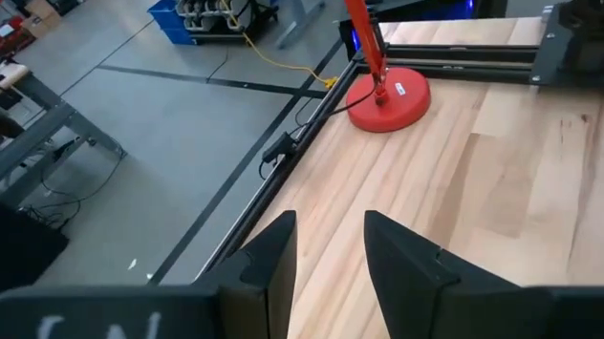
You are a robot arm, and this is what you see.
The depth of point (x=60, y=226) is 221.2 centimetres.
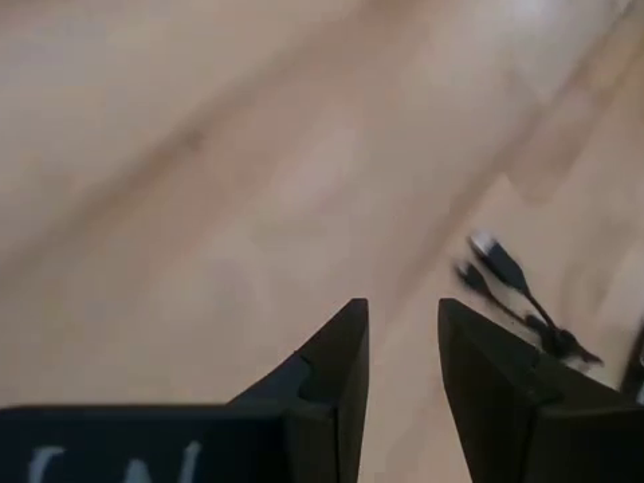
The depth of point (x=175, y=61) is 20.7 centimetres.
